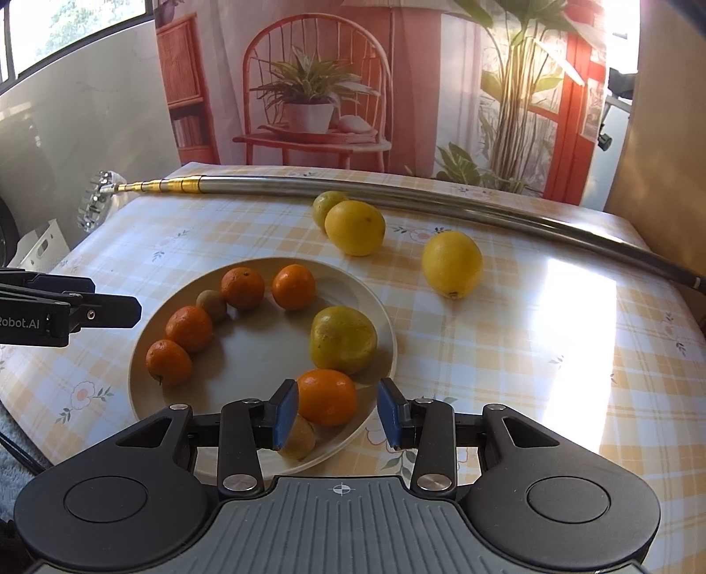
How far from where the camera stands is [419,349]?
0.249m

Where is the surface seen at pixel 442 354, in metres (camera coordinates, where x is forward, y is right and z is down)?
(0.243, 0.080, 0.035)

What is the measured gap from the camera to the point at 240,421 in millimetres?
85

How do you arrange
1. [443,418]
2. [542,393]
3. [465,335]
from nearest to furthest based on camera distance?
[443,418] < [542,393] < [465,335]

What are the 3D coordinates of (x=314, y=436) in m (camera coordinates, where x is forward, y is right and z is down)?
(0.181, -0.014, 0.074)

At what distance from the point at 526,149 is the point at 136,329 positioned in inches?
31.44

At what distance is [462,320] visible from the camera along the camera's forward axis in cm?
26.7

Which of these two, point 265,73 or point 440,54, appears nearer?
point 440,54

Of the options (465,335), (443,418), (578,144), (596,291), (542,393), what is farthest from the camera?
(578,144)

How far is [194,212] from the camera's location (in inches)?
17.09

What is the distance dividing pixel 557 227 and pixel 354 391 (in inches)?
13.29

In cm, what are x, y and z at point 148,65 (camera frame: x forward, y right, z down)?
(83.7, -72.4, -92.5)

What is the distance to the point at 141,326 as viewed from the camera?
10.87 inches

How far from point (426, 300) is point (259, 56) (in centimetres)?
79.9

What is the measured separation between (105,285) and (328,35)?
70.9cm

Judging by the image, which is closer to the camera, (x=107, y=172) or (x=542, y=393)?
(x=542, y=393)

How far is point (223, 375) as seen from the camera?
0.232 m

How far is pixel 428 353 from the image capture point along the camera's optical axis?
24.5cm

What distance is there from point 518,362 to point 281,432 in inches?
8.20

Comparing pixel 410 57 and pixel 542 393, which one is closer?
pixel 542 393

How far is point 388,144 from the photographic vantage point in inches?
29.34

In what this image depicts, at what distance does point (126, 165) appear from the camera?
1.059m

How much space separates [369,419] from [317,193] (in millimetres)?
325
